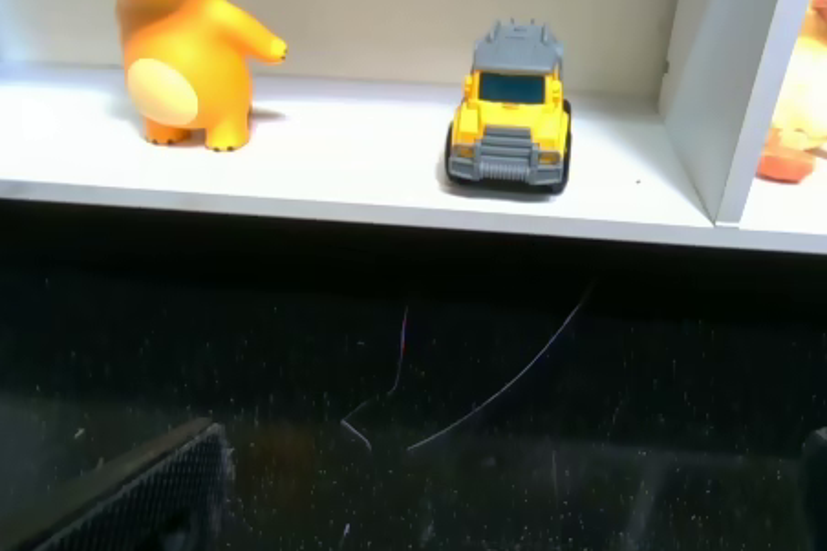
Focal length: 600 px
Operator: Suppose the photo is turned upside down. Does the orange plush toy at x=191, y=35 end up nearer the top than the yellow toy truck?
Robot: no
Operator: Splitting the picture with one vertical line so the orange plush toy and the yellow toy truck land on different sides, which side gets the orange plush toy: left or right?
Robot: left
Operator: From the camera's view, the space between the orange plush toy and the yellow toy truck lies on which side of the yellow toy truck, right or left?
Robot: left
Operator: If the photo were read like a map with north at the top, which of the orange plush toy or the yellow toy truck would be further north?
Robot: the orange plush toy
